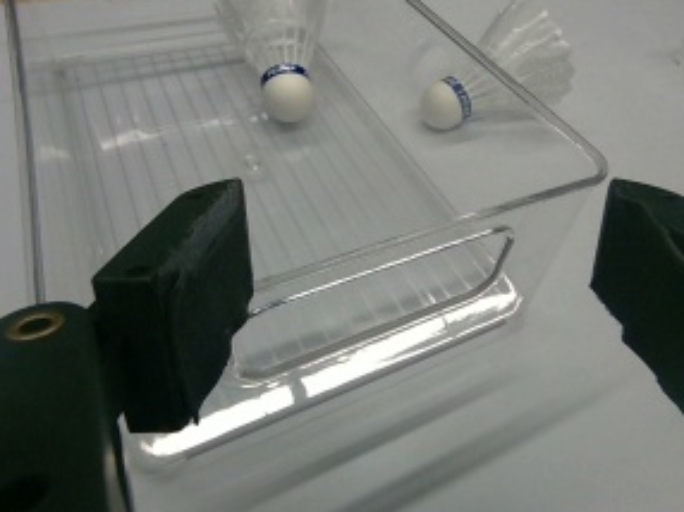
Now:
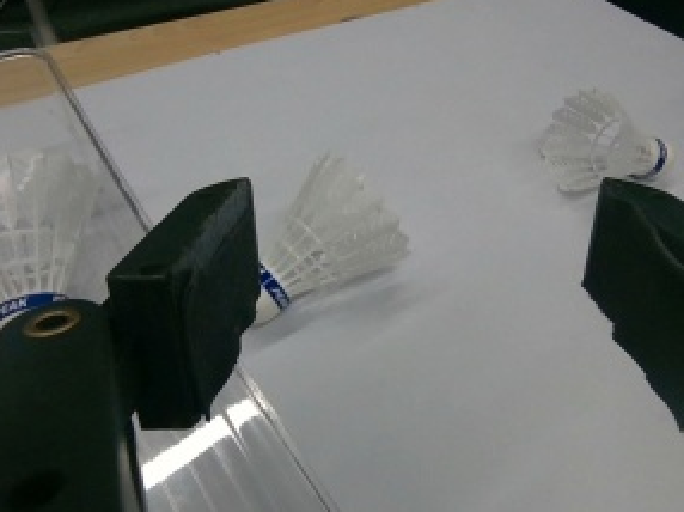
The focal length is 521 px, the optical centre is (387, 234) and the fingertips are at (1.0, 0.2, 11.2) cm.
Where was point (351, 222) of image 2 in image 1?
[531, 48]
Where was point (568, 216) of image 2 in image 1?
out of view
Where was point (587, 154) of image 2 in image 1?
out of view
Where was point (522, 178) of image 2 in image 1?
[658, 75]
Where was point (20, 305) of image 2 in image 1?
[276, 71]
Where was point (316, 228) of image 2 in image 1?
[501, 54]
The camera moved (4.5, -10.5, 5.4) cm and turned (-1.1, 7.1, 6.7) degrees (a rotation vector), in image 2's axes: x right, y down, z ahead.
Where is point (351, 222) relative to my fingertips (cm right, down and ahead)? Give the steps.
Same point in image 1: (531, 48)
Lens distortion: small
Corrected for the turn = (531, 48) rotated by (1.1, -7.1, -6.7) degrees = (442, 30)
Disparity in y = 30 - 222 = -192 px
Pixels from centre = 30 - 234 = -204 px
Depth = (focal length · move down - pixels from centre · move ahead) / disparity = (521 · (-10.5) - (-204) · 5.4) / (-192) = (-5470.5 - (-1101.6)) / (-192) = -4368.9 / (-192) = 22.8 cm
Right of the camera = (x - centre x) · depth / focal length = (351 - 387) · 22.8 / 521 = -1.6 cm
Down from the camera = (y - centre y) · depth / focal length = (222 - 234) · 22.8 / 521 = -0.5 cm
Offset = (right, down, depth) - fingertips = (-1.6, -0.5, 22.8) - (1.0, 0.2, 11.2) = (-2.6, -0.7, 11.6) cm
Would closing now pinch that exact spot? no
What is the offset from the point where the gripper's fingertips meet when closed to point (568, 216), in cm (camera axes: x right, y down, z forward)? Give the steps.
Same point in image 1: out of view, so can't triangulate
Depth ≈ 31.4 cm
Right of the camera = (x - centre x) · depth / focal length = (568 - 387) · 31.4 / 521 = 10.9 cm
Down from the camera = (y - centre y) · depth / focal length = (216 - 234) · 31.4 / 521 = -1.1 cm
Offset = (right, down, depth) - fingertips = (10.9, -1.1, 31.4) - (1.0, 0.2, 11.2) = (9.9, -1.3, 20.2) cm
Would closing now pinch that exact spot? no
